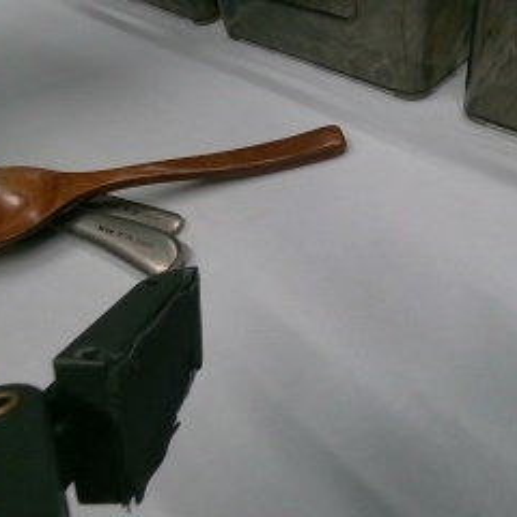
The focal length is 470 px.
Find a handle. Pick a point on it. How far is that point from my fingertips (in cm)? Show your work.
Where the fingertips would meet: pixel (361, 294), depth ≈ 11.2 cm
Handle: pixel (132, 242), depth ≈ 17.9 cm
Ahead = object depth - fingertip depth = 17.9 - 11.2 = 6.7 cm
Right of the fingertips ≈ -8.2 cm
Down from the fingertips ≈ -1.5 cm
Total distance = √(ahead² + right² + down²) = √(6.7² + (-8.2)² + (-1.5)²) = 10.7 cm
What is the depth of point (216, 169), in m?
0.197
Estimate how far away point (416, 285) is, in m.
0.156
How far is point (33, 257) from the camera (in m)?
0.188
